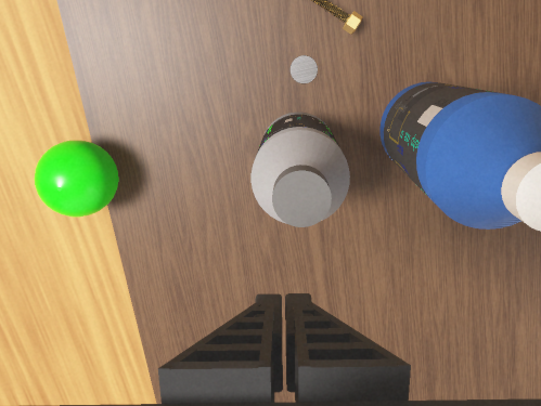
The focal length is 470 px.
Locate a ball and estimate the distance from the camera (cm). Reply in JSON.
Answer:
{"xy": [76, 178], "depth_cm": 32.1}

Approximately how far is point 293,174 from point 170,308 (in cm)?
22.8

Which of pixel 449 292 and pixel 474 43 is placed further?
pixel 449 292

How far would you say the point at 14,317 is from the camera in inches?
16.51

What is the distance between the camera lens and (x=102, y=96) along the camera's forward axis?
35.7 cm

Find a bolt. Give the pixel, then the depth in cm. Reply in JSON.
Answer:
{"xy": [347, 18], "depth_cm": 32.4}

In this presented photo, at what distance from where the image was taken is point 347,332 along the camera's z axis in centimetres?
12.0

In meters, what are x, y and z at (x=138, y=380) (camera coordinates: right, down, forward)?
(-0.120, 0.162, 0.433)

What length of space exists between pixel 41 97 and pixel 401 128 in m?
0.27

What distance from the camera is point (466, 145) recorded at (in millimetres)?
213

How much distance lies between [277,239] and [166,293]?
108mm

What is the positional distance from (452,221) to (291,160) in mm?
188

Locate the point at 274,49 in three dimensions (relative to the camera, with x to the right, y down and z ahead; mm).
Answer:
(3, -114, 341)

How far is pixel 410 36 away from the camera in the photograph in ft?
1.10

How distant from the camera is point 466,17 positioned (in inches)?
12.93

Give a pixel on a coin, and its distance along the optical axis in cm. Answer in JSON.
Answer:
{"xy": [304, 69], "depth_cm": 34.3}

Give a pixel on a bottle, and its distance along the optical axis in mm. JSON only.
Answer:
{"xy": [298, 169], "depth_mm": 234}

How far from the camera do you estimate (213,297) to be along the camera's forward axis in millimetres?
405

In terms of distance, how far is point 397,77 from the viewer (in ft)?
1.12
